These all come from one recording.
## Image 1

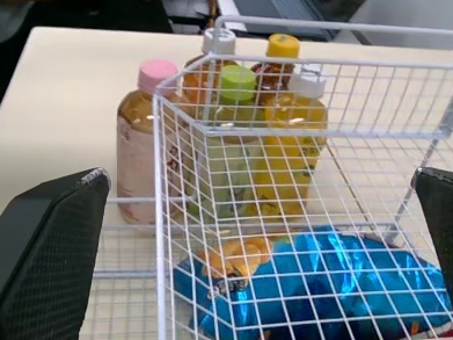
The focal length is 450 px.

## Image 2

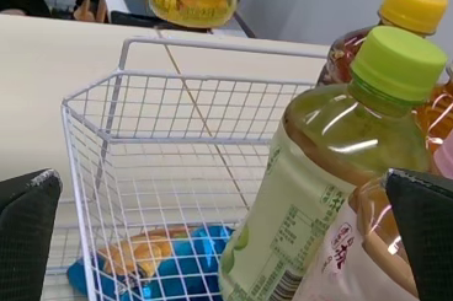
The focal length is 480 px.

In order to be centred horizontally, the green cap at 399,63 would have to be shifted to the left.
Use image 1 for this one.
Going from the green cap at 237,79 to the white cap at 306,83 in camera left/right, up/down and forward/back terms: 5.5cm to the right, 0.0cm down and 1.6cm forward.
